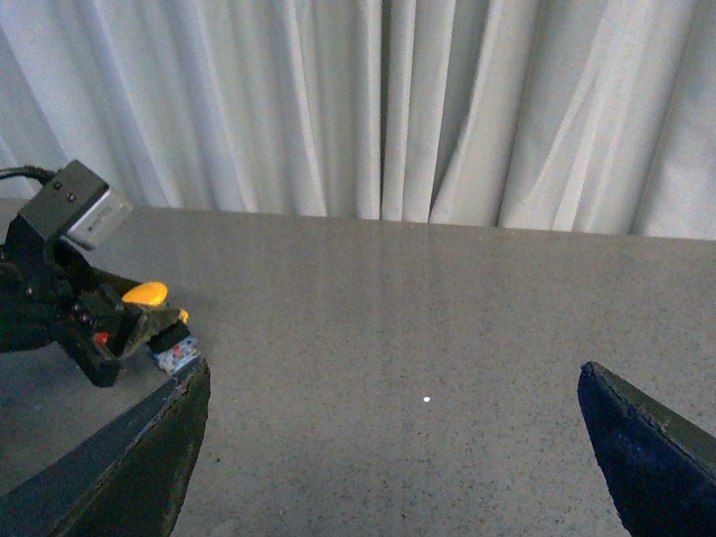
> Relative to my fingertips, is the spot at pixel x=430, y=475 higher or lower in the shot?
lower
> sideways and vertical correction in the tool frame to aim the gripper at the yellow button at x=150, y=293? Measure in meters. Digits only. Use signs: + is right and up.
-0.181, -0.129
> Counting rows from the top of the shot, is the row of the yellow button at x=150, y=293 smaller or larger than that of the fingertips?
smaller
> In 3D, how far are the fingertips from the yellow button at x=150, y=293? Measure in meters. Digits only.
0.323
